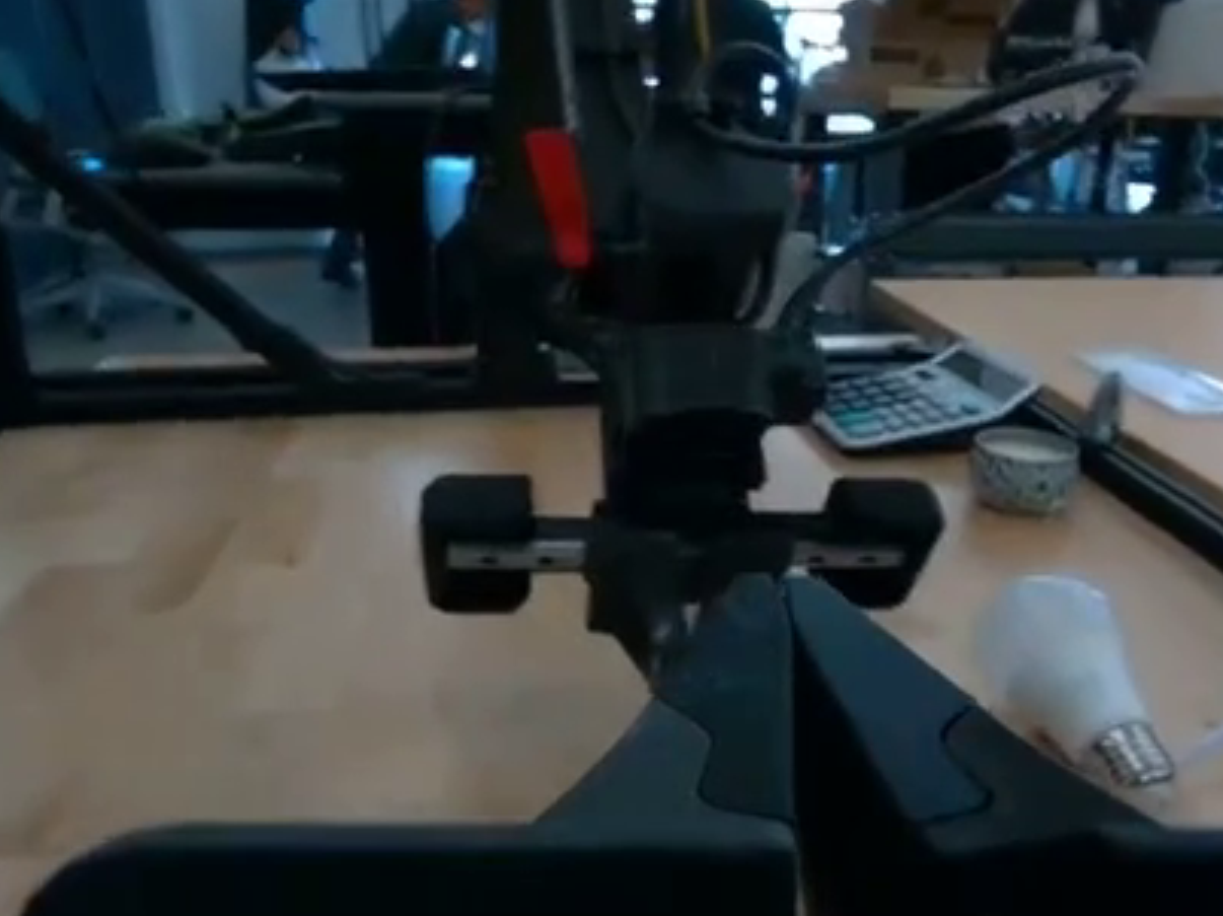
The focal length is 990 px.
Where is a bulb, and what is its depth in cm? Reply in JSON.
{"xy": [1048, 634], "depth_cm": 36.8}
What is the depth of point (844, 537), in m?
0.373
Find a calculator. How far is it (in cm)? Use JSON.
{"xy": [920, 406], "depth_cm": 68.5}
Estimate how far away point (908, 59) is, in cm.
232.0
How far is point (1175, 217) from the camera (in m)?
2.487
